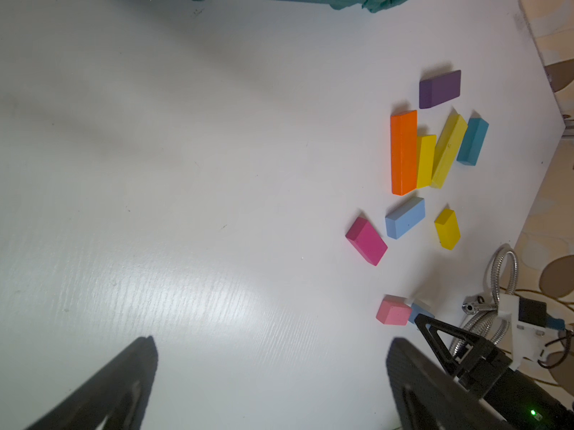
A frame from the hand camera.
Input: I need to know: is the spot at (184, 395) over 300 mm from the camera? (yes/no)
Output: no
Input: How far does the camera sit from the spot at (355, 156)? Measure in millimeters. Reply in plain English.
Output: The depth of the spot at (355, 156) is 266 mm.
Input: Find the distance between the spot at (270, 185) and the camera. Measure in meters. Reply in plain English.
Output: The spot at (270, 185) appears at a camera distance of 0.220 m.
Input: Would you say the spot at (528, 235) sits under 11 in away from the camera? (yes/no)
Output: no
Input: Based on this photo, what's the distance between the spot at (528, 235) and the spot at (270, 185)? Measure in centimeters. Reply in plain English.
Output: The vector from the spot at (528, 235) to the spot at (270, 185) has a length of 76.6 cm.
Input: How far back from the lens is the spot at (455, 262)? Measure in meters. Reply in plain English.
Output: Seen from the camera, the spot at (455, 262) lies at a depth of 0.460 m.
